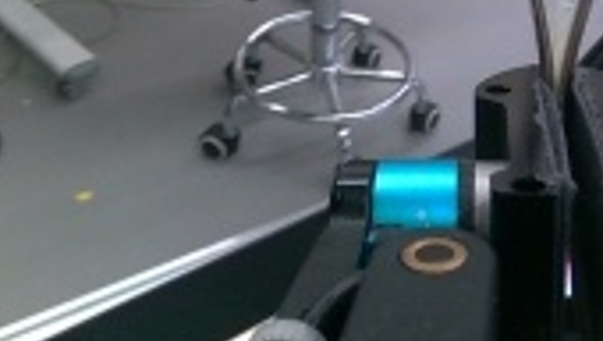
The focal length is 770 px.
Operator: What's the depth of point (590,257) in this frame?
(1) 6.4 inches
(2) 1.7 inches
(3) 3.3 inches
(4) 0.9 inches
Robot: (3)
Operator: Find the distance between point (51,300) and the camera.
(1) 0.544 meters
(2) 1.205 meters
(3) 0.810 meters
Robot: (2)
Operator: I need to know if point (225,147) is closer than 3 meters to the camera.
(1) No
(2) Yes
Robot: (2)
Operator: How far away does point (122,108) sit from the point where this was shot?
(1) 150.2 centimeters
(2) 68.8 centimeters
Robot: (1)
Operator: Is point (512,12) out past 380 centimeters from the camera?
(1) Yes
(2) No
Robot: (2)
